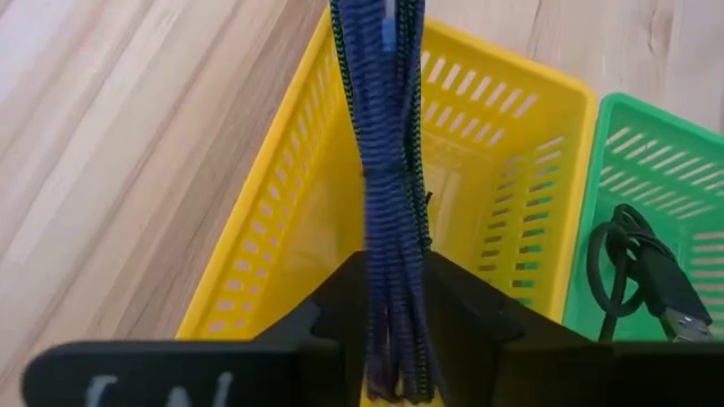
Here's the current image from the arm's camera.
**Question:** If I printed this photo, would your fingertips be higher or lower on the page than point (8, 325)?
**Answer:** higher

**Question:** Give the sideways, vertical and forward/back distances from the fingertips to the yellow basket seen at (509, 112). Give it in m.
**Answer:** 0.055 to the right, 0.039 up, 0.075 forward

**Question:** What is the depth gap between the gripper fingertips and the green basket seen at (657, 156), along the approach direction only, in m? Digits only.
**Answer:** 0.068

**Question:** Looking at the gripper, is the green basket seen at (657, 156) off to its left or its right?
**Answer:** right

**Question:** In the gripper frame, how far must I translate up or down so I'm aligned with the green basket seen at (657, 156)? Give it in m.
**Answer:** 0.020 up

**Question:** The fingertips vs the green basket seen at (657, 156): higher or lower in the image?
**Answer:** lower

